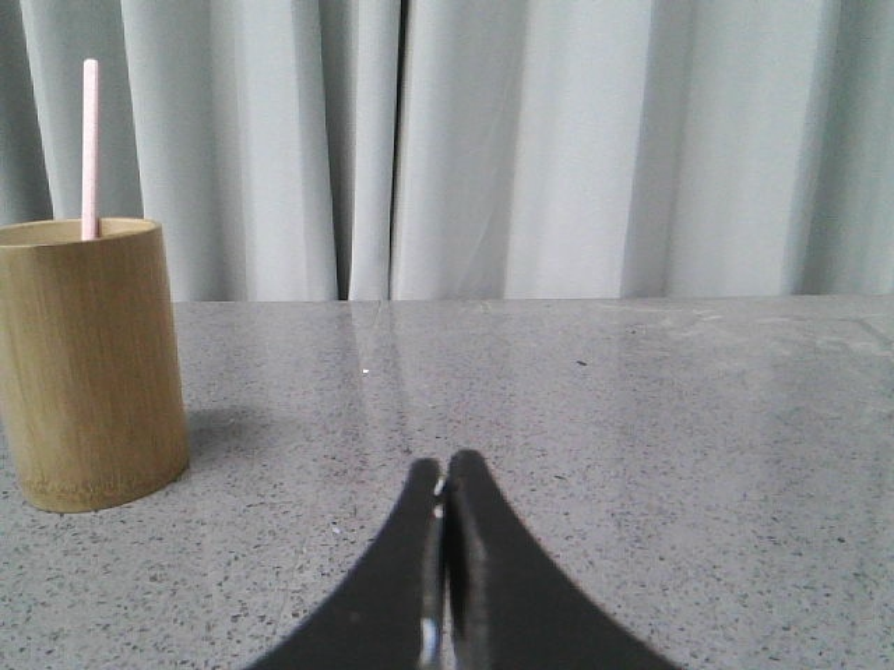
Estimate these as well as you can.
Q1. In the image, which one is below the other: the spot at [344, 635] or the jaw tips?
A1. The spot at [344, 635].

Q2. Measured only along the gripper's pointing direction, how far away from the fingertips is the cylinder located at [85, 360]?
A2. Around 182 mm.

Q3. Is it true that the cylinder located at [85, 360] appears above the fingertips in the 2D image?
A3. Yes.

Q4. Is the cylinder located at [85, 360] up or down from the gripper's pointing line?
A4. Down.

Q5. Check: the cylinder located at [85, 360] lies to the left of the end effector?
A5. Yes.

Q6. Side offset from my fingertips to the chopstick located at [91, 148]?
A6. Left by 187 mm.

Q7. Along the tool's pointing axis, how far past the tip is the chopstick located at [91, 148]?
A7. Around 268 mm.

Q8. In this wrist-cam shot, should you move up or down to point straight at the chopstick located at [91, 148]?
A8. Up.

